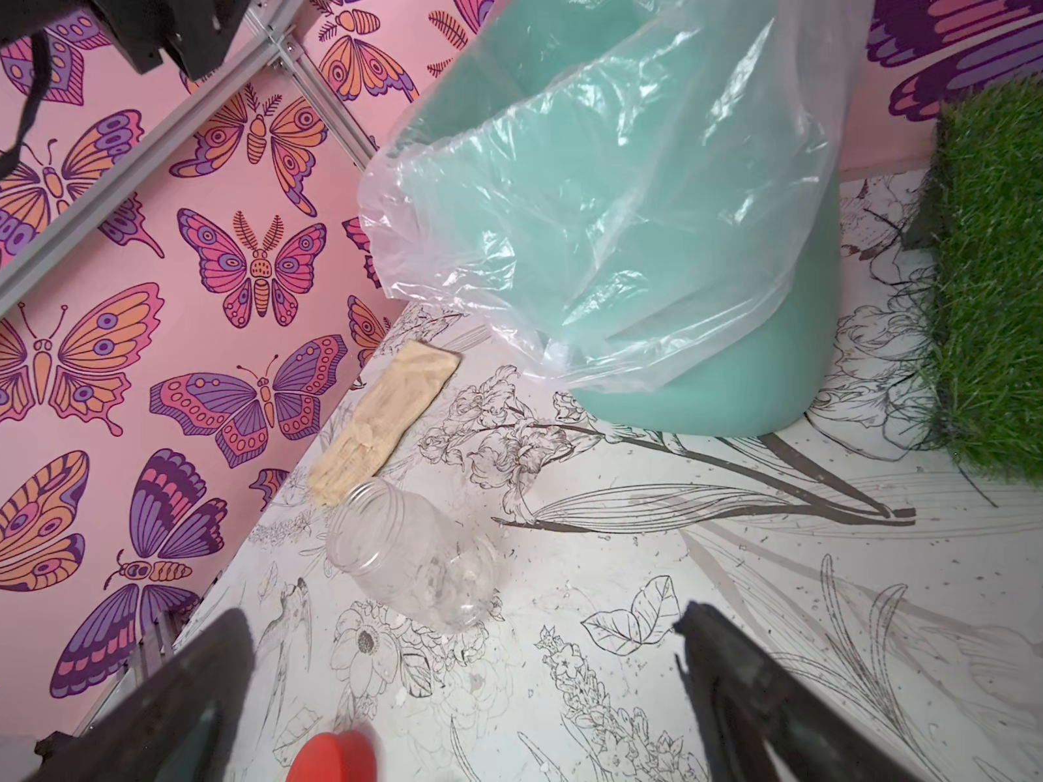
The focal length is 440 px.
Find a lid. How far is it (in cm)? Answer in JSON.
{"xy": [343, 751], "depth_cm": 32.5}
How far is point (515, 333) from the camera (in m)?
0.282
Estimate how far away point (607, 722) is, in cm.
26.2
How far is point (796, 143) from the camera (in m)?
0.152
